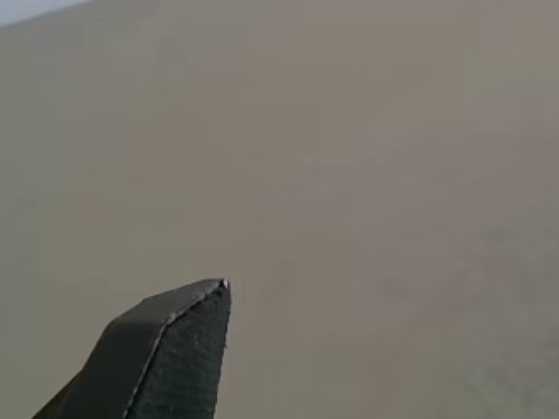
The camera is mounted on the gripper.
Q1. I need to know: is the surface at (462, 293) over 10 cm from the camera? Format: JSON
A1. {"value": true}

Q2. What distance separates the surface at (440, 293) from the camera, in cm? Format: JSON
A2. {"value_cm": 22.4}

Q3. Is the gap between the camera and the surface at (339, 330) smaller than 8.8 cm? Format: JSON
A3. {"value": false}

